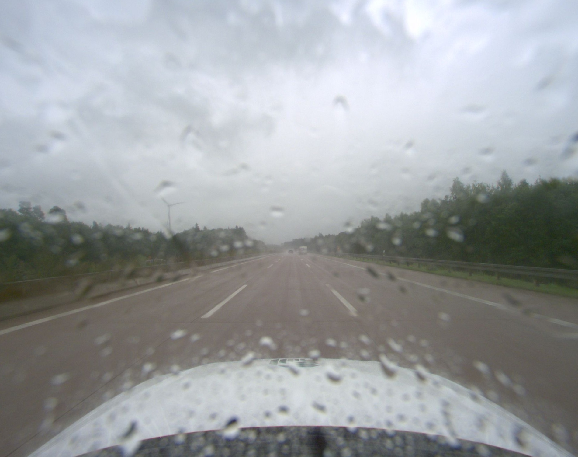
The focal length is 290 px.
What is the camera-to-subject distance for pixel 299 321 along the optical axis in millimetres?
6032

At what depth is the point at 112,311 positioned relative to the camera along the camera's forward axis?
743 cm

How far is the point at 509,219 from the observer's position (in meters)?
33.4

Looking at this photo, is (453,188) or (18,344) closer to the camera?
(18,344)

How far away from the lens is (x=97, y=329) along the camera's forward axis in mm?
5627

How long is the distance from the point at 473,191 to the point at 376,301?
4056 centimetres

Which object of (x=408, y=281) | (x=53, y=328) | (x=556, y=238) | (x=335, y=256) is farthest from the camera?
(x=335, y=256)

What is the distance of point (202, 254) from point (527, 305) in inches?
820

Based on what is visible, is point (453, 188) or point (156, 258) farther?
point (453, 188)

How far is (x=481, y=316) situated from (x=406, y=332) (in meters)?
2.30

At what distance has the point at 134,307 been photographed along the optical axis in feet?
26.0

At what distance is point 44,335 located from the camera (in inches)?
207

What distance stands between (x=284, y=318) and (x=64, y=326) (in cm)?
461

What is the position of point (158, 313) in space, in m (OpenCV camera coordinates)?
(-3.19, 2.05, 7.07)

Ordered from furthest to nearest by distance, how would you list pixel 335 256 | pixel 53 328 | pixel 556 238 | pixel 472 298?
pixel 335 256 → pixel 556 238 → pixel 472 298 → pixel 53 328

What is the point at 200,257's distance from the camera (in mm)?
22749

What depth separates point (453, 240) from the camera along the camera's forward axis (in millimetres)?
42280

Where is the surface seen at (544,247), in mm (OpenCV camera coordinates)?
(26370, 1985, 30427)

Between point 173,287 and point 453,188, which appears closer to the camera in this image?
point 173,287

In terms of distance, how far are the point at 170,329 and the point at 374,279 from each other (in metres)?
10.4

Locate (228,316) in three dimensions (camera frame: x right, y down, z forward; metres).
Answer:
(-1.39, 1.99, 6.58)

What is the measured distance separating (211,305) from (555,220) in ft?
129

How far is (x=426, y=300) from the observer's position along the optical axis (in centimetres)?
820
